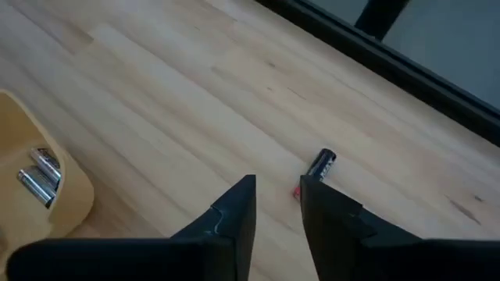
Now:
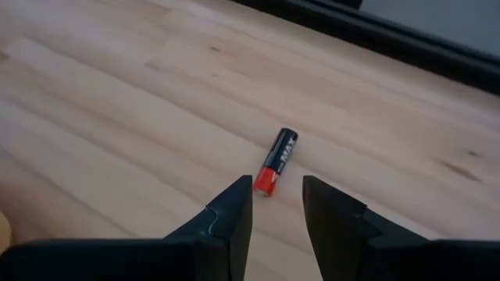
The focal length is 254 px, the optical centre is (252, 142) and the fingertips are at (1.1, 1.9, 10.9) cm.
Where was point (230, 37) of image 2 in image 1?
[286, 56]
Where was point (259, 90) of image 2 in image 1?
[306, 109]
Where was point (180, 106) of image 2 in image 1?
[238, 112]
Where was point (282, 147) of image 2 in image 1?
[323, 165]
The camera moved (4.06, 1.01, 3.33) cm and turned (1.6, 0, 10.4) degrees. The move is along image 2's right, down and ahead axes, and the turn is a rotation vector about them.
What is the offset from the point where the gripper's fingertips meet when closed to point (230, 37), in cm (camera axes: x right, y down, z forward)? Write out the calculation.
Match in image 1: (286, 56)
Lens distortion: small
With the camera's turn undone = (286, 56) rotated by (-1.6, 0, -10.4) degrees = (270, 59)
Disparity in x = 270 − 230 = 40 px
Pixels from centre = 270 − 252 = 18 px
Depth = (focal length × move right − pixels from centre × move ahead) / disparity = (254 × 4.06 − 18 × 3.33) / 40 = (1031.24 − 59.94) / 40 = 971.3 / 40 = 24.3 cm
Right of the camera = (x − centre x) × depth / focal length = (230 − 252) × 24.3 / 254 = -2.1 cm
Down from the camera = (y − centre y) × depth / focal length = (37 − 142) × 24.3 / 254 = -10.0 cm
From the fingertips = (right, down, depth) − fingertips = (-2.1, -10.0, 24.3) − (1.1, 1.9, 10.9) = (-3.2, -11.9, 13.4) cm
Would closing now pinch that exact spot? no
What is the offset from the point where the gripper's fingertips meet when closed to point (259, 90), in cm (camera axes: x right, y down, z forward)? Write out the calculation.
Match in image 1: (306, 109)
Lens distortion: small
With the camera's turn undone = (306, 109) rotated by (-1.6, 0, -10.4) degrees = (300, 107)
Disparity in x = 300 − 259 = 41 px
Pixels from centre = 300 − 252 = 48 px
Depth = (focal length × move right − pixels from centre × move ahead) / disparity = (254 × 4.06 − 48 × 3.33) / 41 = (1031.24 − 159.84) / 41 = 871.4 / 41 = 21.3 cm
Right of the camera = (x − centre x) × depth / focal length = (259 − 252) × 21.3 / 254 = 0.6 cm
Down from the camera = (y − centre y) × depth / focal length = (90 − 142) × 21.3 / 254 = -4.4 cm
From the fingertips = (right, down, depth) − fingertips = (0.6, -4.4, 21.3) − (1.1, 1.9, 10.9) = (-0.5, -6.3, 10.4) cm
Would closing now pinch that exact spot? no
